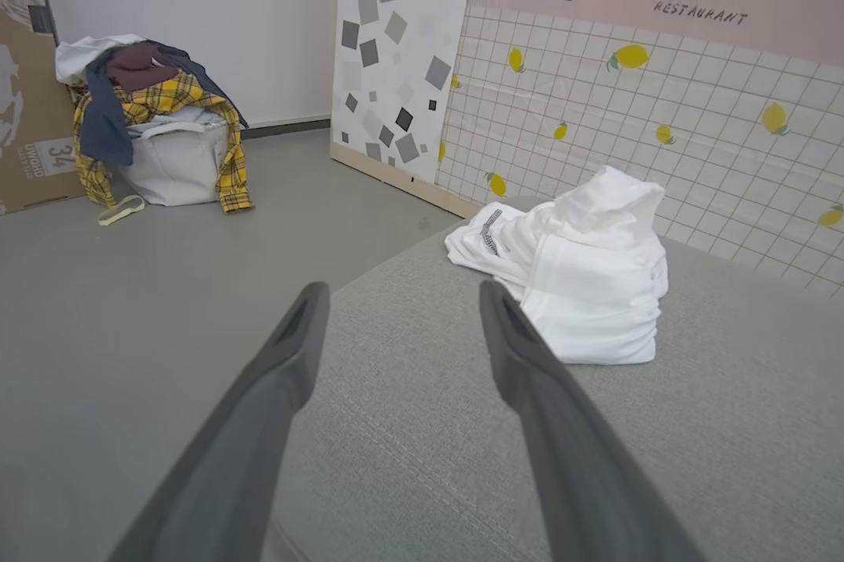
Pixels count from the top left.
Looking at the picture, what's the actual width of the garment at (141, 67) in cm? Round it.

15 centimeters

